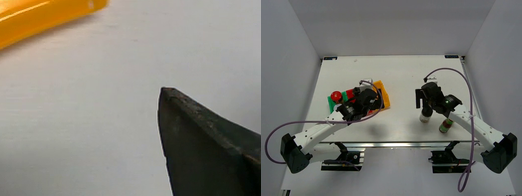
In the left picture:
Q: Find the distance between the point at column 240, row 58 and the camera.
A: 39.4 cm
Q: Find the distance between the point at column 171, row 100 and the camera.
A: 13.5 cm
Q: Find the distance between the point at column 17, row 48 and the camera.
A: 30.9 cm
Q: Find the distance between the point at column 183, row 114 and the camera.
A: 12.3 cm
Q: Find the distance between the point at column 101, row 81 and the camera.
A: 34.0 cm
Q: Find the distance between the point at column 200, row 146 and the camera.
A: 10.9 cm
